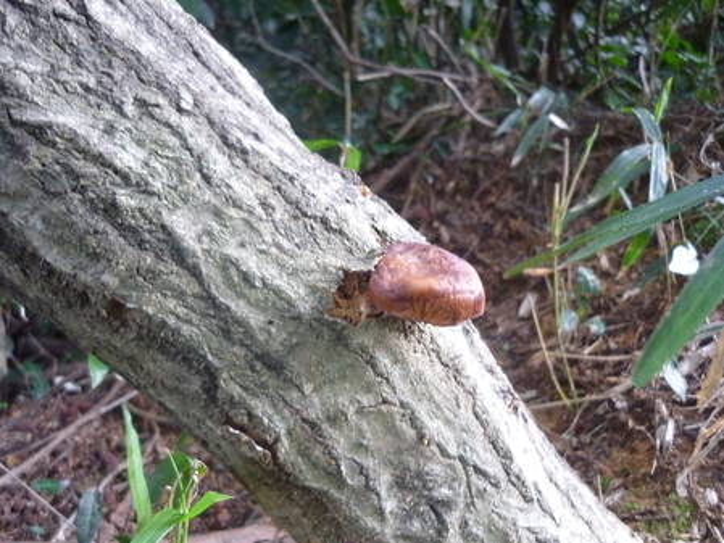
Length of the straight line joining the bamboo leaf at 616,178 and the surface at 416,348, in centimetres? 31.3 centimetres.
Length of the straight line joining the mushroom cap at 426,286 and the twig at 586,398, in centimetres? 36.7 centimetres.
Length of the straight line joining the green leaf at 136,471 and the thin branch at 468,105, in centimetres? 66.6 centimetres.
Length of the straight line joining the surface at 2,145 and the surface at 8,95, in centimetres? 3.1 centimetres.
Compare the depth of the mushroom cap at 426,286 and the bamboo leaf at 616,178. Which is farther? The bamboo leaf.
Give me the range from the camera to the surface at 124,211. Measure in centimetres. 61.7 centimetres.
